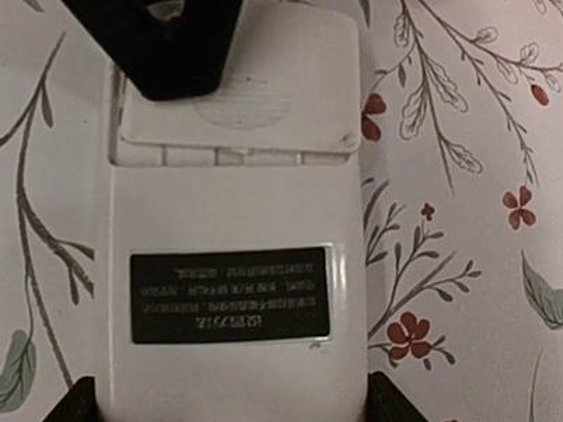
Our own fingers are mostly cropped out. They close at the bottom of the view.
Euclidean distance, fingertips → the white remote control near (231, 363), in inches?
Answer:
0.7 inches
